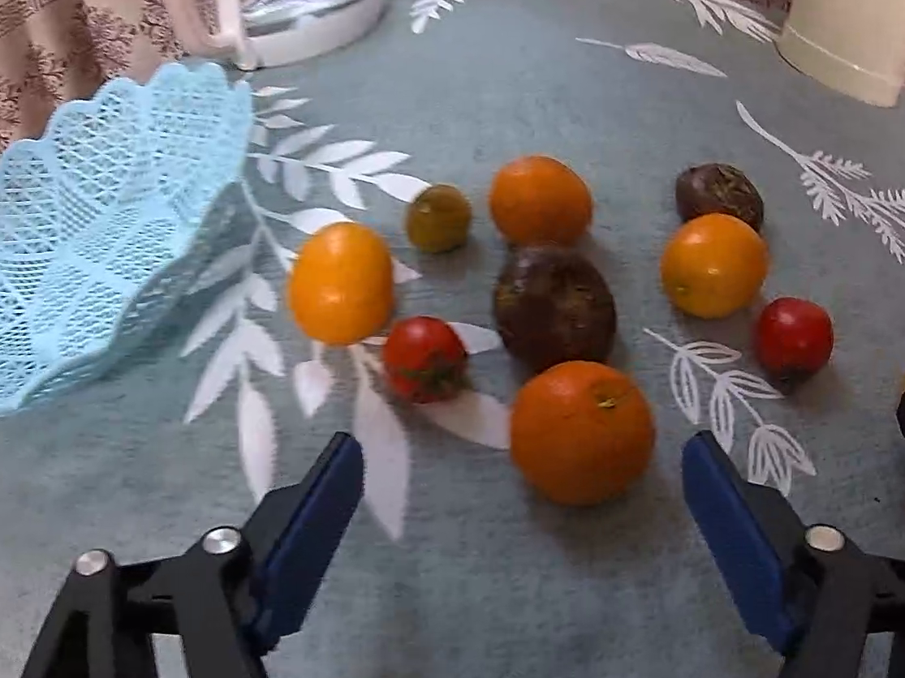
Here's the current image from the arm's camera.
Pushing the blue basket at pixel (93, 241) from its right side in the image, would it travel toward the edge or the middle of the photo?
the edge

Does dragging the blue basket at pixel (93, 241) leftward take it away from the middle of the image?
yes

